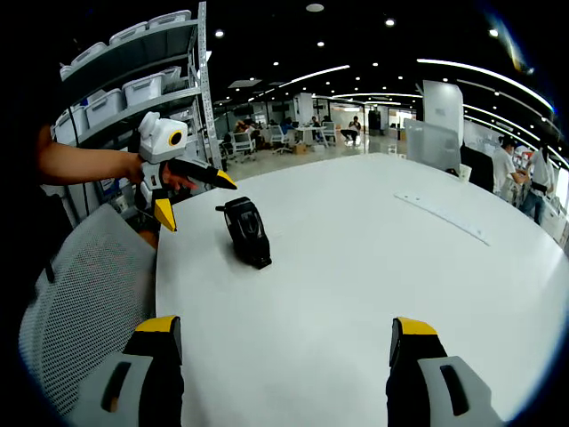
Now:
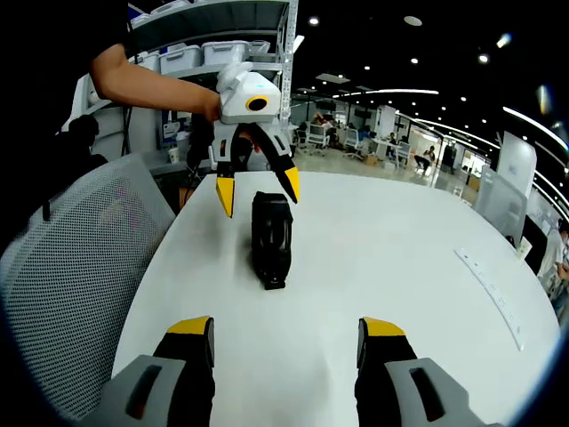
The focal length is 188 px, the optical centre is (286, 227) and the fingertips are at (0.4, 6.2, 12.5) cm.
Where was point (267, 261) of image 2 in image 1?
[252, 248]
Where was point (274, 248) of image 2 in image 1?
[254, 237]
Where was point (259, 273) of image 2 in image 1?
[248, 261]
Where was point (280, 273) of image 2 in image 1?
[264, 252]
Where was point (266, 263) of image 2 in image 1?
[252, 250]
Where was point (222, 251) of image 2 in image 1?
[211, 257]
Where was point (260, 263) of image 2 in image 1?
[248, 252]
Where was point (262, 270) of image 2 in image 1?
[252, 256]
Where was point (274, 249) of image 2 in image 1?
[254, 237]
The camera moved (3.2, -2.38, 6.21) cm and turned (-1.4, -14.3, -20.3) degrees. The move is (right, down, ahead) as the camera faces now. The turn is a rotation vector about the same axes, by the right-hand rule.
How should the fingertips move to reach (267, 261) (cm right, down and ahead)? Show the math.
Same point in image 1: (252, 248)
Lens distortion: small
Without the rotation = (252, 248) rotated by (1.4, 14.3, 20.3) degrees = (294, 238)
Parallax in x = 294 - 267 = 27 px
Pixels from centre = 294 - 286 = 8 px
Depth = (focal length * move right - pixels from centre * move ahead) / parallax = (188 * 3.2 - 8 * 6.21) / 27 = (601.6 - 49.68) / 27 = 551.92 / 27 = 20.4 cm
Right of the camera: about -2.2 cm
Down from the camera: about 3.8 cm
From the fingertips = (right, down, depth) - fingertips = (-2.2, 3.8, 20.4) - (0.4, 6.2, 12.5) = (-2.6, -2.4, 7.9) cm
Is that point where the fingertips would close? no
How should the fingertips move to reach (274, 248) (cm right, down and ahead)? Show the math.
Same point in image 1: (254, 237)
Lens distortion: small
Without the rotation = (254, 237) rotated by (1.4, 14.3, 20.3) degrees = (300, 229)
Parallax in x = 300 - 274 = 26 px
Pixels from centre = 300 - 286 = 14 px
Depth = (focal length * move right - pixels from centre * move ahead) / parallax = (188 * 3.2 - 14 * 6.21) / 26 = (601.6 - 86.94) / 26 = 514.66 / 26 = 19.8 cm
Right of the camera = (x - centre x) * depth / focal length = (274 - 286) * 19.8 / 188 = -1.3 cm
Down from the camera = (y - centre y) * depth / focal length = (248 - 227) * 19.8 / 188 = 2.2 cm
From the fingertips = (right, down, depth) - fingertips = (-1.3, 2.2, 19.8) - (0.4, 6.2, 12.5) = (-1.7, -4.0, 7.3) cm
Is that point where the fingertips would close? no
